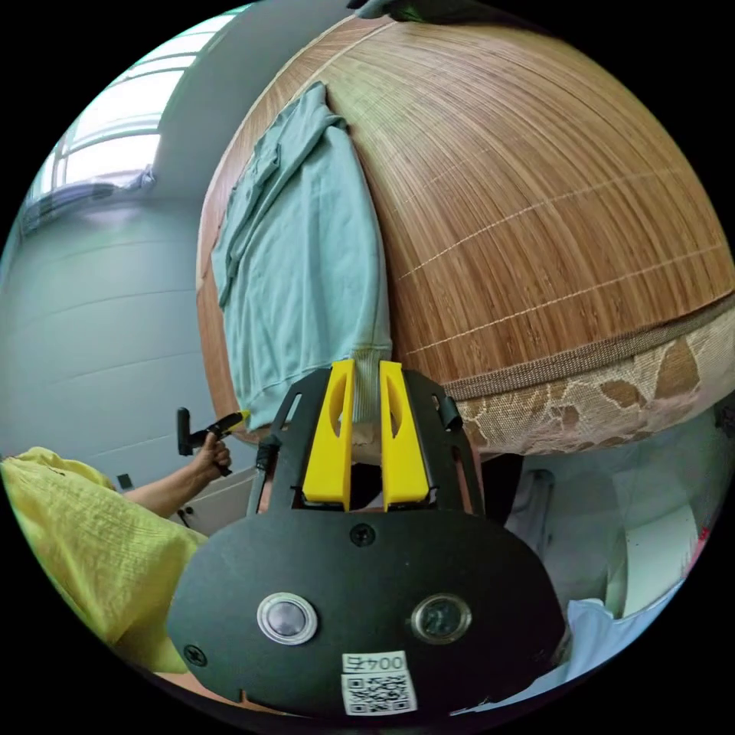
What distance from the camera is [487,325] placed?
134 millimetres

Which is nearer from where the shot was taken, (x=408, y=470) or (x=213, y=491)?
(x=408, y=470)

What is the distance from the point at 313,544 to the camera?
0.04 metres

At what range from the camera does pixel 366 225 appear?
0.17 metres

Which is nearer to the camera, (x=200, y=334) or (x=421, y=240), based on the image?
(x=421, y=240)

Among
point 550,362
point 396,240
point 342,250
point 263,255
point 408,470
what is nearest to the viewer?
point 408,470

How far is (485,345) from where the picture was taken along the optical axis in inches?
5.38

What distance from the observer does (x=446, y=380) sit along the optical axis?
16.1cm

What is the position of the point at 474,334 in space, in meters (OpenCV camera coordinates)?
(0.076, -0.028, 0.141)

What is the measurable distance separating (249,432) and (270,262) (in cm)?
42.4

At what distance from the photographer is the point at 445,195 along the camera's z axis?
0.13 meters

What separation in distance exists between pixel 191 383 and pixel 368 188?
177.4 centimetres

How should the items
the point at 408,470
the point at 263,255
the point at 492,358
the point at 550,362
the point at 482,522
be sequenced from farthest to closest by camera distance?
the point at 263,255 > the point at 492,358 > the point at 550,362 > the point at 408,470 > the point at 482,522

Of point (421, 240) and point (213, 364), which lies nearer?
point (421, 240)

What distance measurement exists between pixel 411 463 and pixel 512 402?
0.10m

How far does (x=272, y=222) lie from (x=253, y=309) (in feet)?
0.55

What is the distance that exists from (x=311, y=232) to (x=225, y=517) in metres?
2.11

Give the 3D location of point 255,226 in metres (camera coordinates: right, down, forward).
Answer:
(-0.227, -0.296, 0.334)

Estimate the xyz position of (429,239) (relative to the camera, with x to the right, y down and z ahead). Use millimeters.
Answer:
(50, -110, 150)

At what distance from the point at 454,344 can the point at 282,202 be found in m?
0.37

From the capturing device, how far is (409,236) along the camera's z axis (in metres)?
0.16

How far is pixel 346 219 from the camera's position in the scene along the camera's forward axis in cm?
19.8

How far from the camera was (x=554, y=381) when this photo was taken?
105 millimetres
